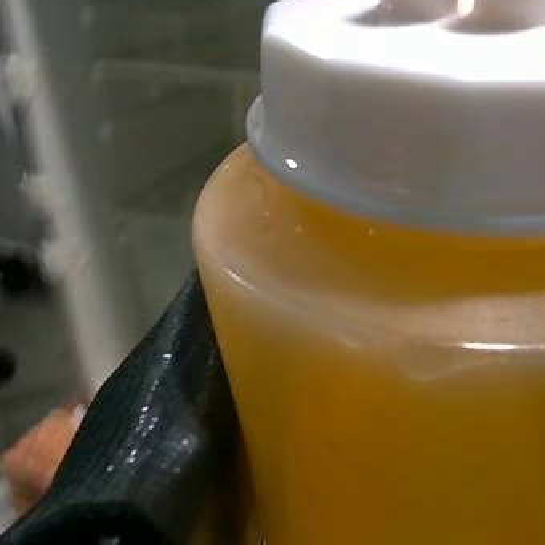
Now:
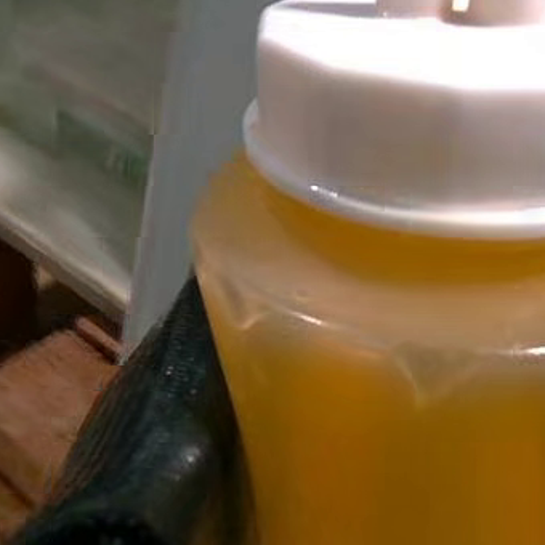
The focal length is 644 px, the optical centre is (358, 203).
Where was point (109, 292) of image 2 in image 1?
hidden
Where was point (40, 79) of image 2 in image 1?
hidden
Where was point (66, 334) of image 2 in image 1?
hidden
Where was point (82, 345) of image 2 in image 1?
hidden
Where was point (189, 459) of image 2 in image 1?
on the gripper
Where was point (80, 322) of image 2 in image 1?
hidden
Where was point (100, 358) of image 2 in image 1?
hidden
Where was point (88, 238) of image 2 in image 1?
hidden
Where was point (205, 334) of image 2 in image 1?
on the gripper
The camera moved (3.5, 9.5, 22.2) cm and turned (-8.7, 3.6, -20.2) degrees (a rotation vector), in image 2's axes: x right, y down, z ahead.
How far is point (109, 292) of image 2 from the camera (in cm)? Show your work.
Match in image 1: hidden, so can't triangulate
Depth by eye ≈ 49.9 cm
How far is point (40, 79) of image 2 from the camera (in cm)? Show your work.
Match in image 1: hidden, so can't triangulate
Depth by eye ≈ 58.2 cm
